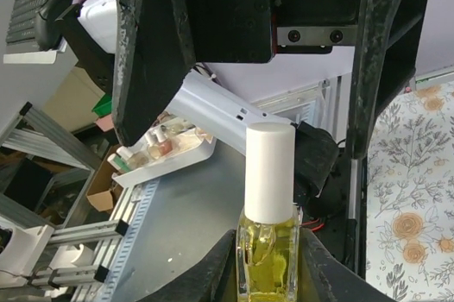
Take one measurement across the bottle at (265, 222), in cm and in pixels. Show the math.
Physical size ≈ 1.9 cm
Edges: (239, 222), (299, 223)
Apparent size = √((299 − 239)² + (223 − 222)²) = 60 px
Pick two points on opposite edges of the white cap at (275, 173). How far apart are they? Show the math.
Physical size ≈ 1.5 cm
Edges: (245, 172), (293, 174)
Apparent size = √((293 − 245)² + (174 − 172)²) = 48 px
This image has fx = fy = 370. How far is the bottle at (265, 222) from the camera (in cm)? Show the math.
Depth = focal length × physical size ÷ apparent size = 370 × 1.9 ÷ 60 = 11.7 cm
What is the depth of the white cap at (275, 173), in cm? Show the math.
Depth = focal length × physical size ÷ apparent size = 370 × 1.5 ÷ 48 = 11.6 cm
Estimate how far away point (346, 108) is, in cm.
68.2
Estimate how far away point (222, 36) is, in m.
0.178
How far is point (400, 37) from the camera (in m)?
0.154
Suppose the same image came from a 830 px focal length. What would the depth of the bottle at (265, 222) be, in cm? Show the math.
Depth = focal length × physical size ÷ apparent size = 830 × 1.9 ÷ 60 = 26.3 cm
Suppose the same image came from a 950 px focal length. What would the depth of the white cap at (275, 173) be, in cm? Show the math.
Depth = focal length × physical size ÷ apparent size = 950 × 1.5 ÷ 48 = 29.7 cm
